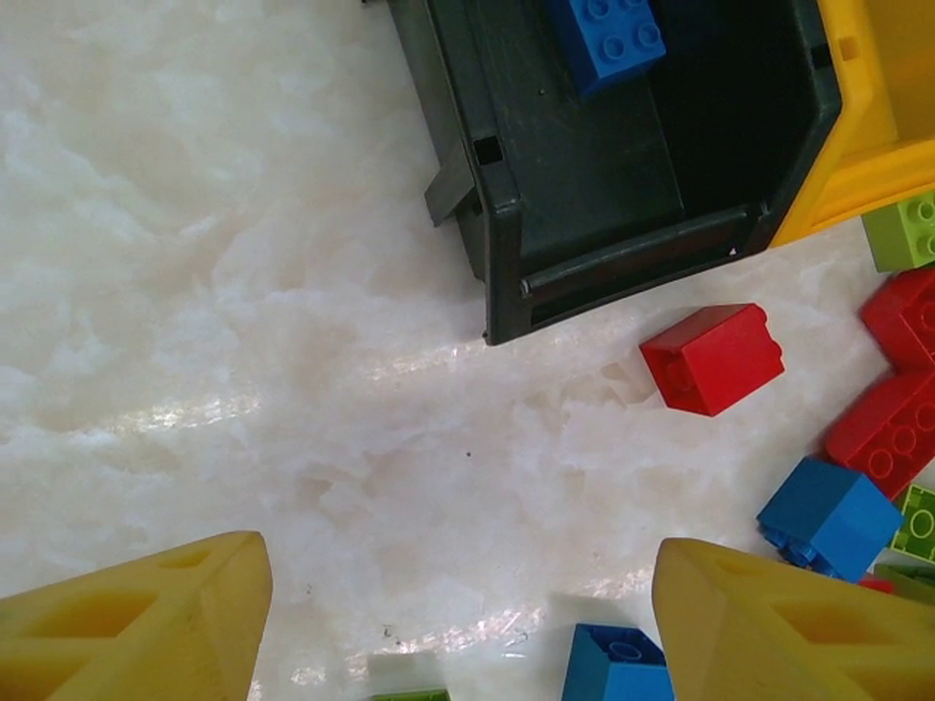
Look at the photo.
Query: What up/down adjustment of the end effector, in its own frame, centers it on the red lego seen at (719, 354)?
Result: Down: 26 mm.
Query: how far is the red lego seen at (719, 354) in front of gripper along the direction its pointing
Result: 134 mm.
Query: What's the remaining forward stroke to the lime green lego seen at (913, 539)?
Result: 133 mm.
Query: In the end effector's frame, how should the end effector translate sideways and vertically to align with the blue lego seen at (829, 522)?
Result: Right: 155 mm, then down: 96 mm.
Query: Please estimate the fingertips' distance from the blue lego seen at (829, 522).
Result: 216 mm.
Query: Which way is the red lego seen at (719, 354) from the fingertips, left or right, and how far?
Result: Right: 101 mm.
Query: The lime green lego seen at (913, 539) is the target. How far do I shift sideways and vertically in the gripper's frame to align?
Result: Right: 211 mm, then down: 122 mm.
